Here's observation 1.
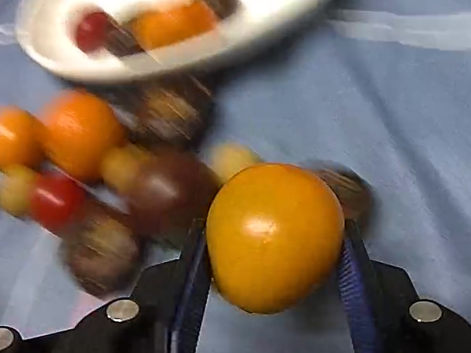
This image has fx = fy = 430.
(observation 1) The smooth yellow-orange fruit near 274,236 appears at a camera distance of 9.8 cm.
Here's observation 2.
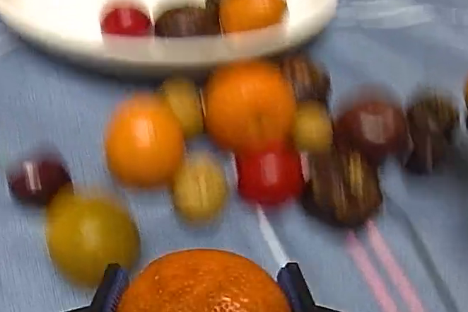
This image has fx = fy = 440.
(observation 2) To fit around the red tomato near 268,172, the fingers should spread 2.9 cm.
